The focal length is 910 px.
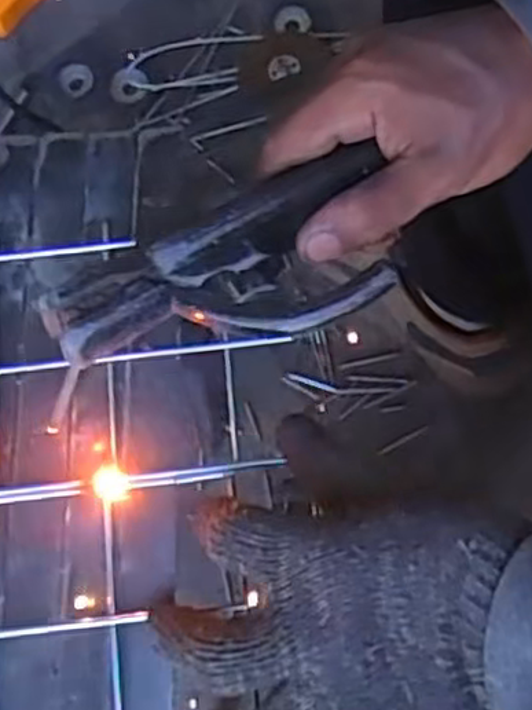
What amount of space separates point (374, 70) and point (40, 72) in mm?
640

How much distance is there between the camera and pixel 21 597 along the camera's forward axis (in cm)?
40.1

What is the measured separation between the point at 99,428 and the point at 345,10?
0.68m

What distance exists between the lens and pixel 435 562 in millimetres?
331

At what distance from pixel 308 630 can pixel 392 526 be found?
4.8 cm

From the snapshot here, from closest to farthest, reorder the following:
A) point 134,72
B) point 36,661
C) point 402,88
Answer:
1. point 402,88
2. point 36,661
3. point 134,72

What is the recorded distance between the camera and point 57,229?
17.16 inches

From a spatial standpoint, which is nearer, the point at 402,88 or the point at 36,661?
the point at 402,88

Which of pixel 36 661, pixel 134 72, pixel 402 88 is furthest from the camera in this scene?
pixel 134 72

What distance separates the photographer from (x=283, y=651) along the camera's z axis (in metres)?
0.34

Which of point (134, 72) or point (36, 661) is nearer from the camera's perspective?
point (36, 661)

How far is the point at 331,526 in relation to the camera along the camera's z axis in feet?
1.14

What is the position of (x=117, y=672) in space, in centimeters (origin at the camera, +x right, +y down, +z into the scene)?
(-6.2, 13.2, 39.3)

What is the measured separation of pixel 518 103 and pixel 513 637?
19.6cm

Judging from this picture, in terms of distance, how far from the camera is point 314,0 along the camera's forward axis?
3.077 ft

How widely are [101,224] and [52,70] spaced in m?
0.52

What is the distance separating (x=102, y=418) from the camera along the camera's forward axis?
1.397 ft

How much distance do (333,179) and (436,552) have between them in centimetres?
14.8

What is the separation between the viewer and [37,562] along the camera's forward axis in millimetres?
405

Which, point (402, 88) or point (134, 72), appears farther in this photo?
point (134, 72)

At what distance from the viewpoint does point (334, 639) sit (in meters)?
0.34

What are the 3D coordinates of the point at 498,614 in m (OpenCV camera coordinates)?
(0.081, 0.089, 0.318)

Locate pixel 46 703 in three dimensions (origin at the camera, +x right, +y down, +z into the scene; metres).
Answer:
(-0.092, 0.145, 0.395)
